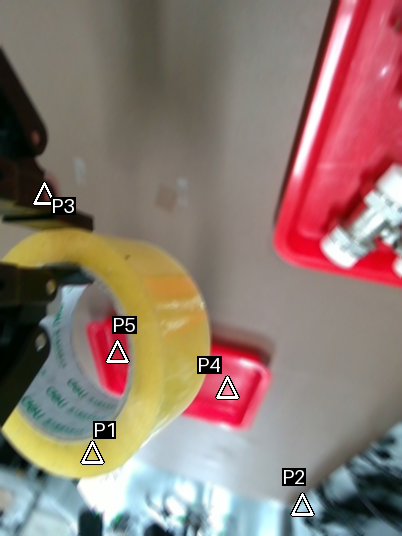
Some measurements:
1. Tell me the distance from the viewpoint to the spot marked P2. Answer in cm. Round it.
96 cm
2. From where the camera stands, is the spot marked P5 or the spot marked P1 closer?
the spot marked P1
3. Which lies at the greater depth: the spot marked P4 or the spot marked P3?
the spot marked P4
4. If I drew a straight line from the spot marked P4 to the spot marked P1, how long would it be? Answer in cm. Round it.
52 cm
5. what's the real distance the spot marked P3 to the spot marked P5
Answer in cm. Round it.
57 cm
